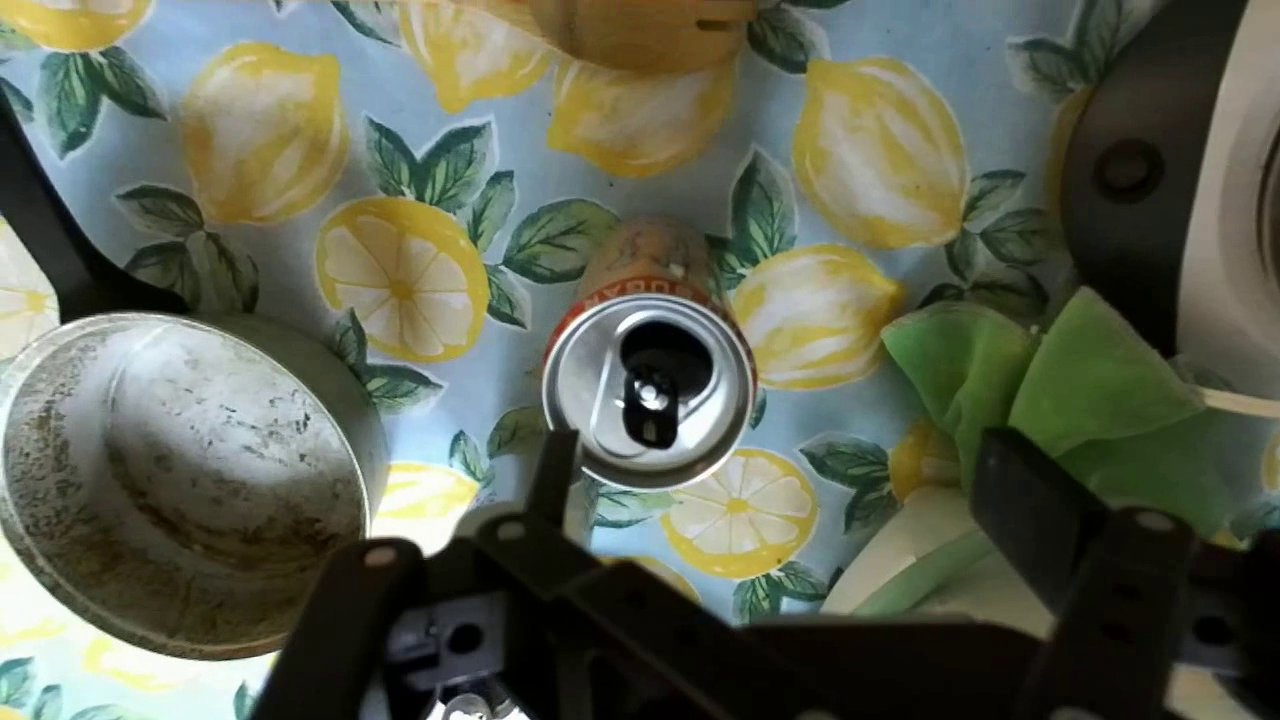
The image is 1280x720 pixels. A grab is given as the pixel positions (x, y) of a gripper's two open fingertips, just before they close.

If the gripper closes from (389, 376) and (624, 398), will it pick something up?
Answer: No

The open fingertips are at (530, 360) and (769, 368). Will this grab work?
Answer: Yes

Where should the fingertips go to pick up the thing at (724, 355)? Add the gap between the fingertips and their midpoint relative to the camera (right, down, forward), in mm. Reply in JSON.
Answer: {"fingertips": [[513, 357], [785, 369]], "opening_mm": 76, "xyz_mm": [1, -1, 205]}

